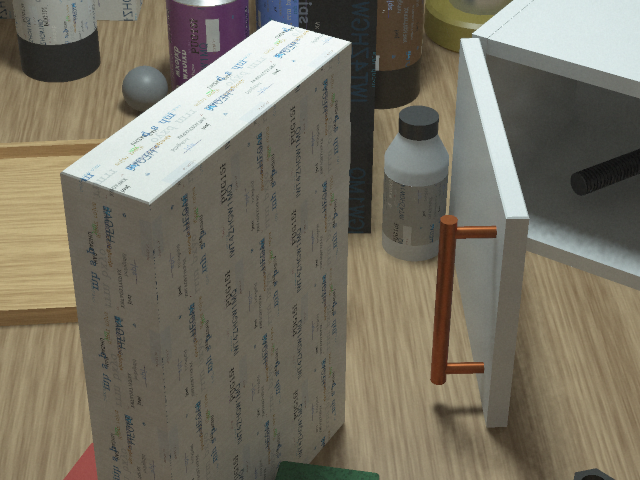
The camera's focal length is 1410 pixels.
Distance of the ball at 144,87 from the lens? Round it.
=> 1.26 m
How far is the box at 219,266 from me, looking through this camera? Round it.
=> 0.73 m
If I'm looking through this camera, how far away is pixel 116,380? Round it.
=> 0.73 m
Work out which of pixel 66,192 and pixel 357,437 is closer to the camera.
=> pixel 66,192
